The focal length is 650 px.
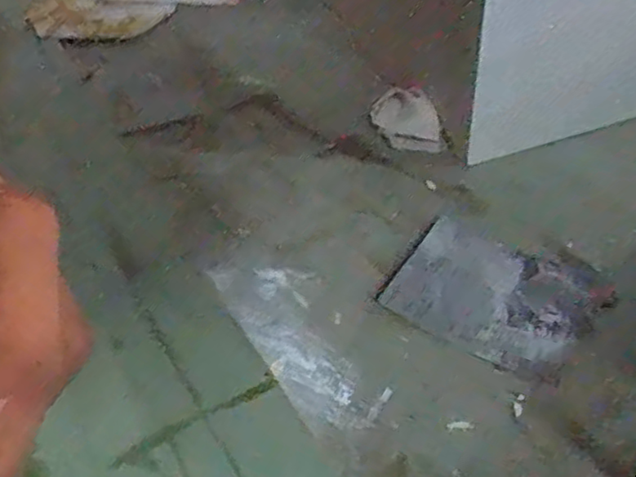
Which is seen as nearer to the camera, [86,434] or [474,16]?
[86,434]

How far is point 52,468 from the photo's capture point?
13.20 inches

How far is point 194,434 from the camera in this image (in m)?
0.341

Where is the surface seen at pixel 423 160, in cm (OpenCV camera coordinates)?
(8.6, -6.3, 52.6)

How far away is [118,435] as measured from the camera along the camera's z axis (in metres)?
0.347

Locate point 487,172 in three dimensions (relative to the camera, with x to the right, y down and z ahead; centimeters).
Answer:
(13.2, -5.1, 50.3)

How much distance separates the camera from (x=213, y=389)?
36.4 cm

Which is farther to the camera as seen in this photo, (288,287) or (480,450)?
(288,287)

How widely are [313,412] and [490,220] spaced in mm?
196

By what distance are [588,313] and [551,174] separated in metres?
0.125

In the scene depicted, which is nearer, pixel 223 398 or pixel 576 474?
pixel 576 474

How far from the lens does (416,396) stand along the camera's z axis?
36.7 centimetres

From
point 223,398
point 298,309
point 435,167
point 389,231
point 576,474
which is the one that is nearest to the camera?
point 576,474

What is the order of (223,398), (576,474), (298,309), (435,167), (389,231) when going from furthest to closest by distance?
(435,167), (389,231), (298,309), (223,398), (576,474)

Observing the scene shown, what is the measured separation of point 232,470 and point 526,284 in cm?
21.6

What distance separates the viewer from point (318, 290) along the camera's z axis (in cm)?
43.0

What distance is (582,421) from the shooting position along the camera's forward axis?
344 millimetres

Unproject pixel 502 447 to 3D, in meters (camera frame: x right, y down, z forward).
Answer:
(0.097, 0.110, 0.341)

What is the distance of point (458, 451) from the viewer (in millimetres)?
342

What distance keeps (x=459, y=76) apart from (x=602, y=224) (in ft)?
0.697

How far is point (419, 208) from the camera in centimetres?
48.2

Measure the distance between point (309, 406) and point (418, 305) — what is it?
96mm

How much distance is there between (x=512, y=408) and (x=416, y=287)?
97mm
